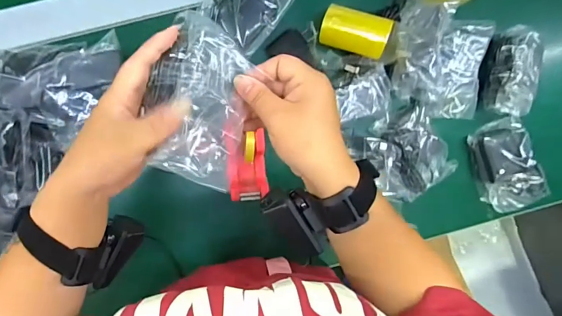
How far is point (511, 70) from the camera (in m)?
0.516
